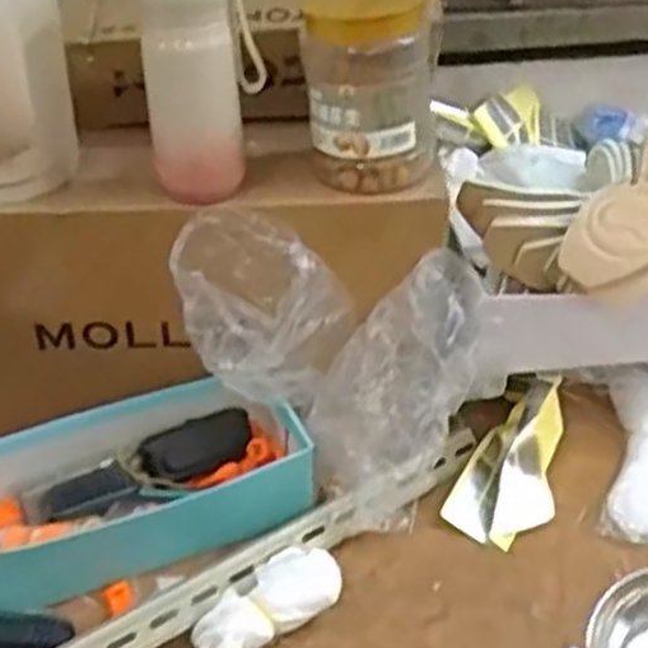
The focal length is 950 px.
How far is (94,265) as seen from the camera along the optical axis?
37.82 inches

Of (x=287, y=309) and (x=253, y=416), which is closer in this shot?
(x=287, y=309)

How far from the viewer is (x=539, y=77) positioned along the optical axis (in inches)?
39.40

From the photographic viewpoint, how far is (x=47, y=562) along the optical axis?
0.789 m

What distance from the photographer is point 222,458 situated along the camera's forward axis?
2.896ft

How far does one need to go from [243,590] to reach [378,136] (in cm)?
38.1

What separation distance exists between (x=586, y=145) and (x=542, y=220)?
232mm

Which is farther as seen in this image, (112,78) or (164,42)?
(112,78)

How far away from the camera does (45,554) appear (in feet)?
2.578

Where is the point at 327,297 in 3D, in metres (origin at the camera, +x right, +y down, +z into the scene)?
(0.003, -0.022, 0.796)

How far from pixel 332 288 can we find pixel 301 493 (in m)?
0.196

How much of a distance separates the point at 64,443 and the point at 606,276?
0.500 m

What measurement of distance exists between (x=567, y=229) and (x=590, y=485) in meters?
0.267

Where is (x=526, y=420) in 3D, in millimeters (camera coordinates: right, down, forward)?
(187, 89, 877)

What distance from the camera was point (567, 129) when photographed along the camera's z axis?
1046 mm

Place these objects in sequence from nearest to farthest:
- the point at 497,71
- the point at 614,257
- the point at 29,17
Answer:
1. the point at 29,17
2. the point at 614,257
3. the point at 497,71

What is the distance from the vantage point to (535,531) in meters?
0.859

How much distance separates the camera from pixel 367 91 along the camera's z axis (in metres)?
0.723

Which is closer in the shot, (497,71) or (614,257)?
(614,257)

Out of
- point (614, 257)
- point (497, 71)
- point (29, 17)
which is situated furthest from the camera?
point (497, 71)

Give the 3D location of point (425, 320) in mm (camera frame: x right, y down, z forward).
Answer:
(82, -3, 768)

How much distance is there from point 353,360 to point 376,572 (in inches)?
7.32

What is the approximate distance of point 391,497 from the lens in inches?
34.24
